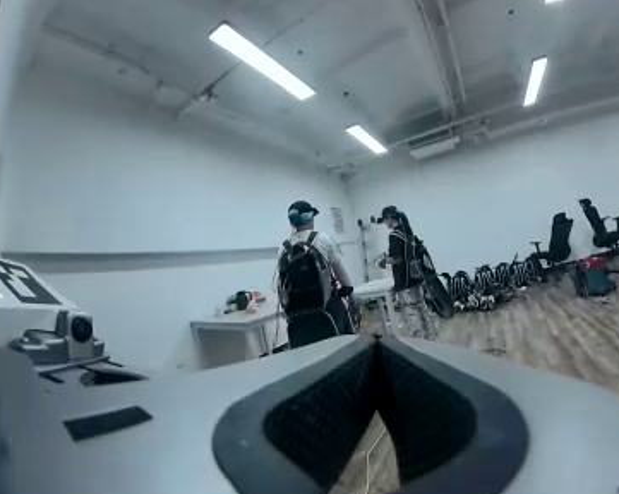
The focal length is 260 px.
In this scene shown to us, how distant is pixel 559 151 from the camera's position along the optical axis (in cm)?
311.1

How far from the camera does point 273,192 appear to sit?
412.9 centimetres

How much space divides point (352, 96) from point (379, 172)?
2.458 m

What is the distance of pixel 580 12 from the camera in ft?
4.367

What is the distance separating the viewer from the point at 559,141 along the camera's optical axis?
3079 mm

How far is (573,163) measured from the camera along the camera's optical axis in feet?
9.725

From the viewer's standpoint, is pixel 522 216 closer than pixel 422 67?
No

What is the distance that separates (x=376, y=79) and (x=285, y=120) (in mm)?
1556

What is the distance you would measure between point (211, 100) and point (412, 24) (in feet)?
7.845

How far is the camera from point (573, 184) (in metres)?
3.017

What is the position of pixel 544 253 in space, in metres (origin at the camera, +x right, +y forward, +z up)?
(3.912, 3.271, -0.258)

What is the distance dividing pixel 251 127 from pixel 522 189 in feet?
16.024

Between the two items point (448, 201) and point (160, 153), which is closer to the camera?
point (160, 153)

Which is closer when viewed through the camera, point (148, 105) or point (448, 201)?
point (148, 105)

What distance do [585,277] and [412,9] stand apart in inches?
145.81

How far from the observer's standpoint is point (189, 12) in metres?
1.775

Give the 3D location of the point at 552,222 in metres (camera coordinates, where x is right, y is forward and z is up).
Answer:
(4.282, 3.316, 0.290)

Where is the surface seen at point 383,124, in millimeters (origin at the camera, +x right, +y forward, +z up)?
(1288, 4235, 2241)

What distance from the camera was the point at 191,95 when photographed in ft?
8.489

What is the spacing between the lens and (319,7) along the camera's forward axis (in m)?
1.859

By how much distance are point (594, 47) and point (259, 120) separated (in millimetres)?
5732
